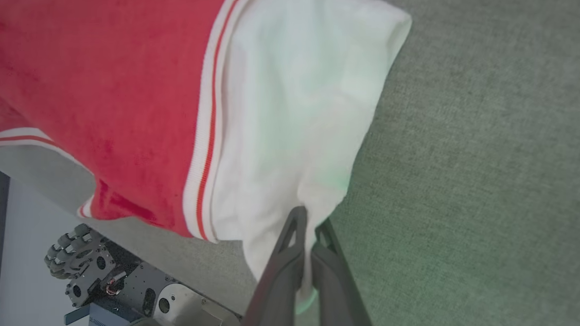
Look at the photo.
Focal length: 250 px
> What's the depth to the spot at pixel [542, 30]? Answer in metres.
0.080
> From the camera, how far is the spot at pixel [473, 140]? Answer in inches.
3.6
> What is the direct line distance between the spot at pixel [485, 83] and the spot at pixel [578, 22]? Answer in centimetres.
3.3
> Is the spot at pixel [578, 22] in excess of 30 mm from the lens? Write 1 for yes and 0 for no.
1
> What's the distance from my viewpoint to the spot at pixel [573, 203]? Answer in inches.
3.1
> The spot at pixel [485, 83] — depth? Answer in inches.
3.5
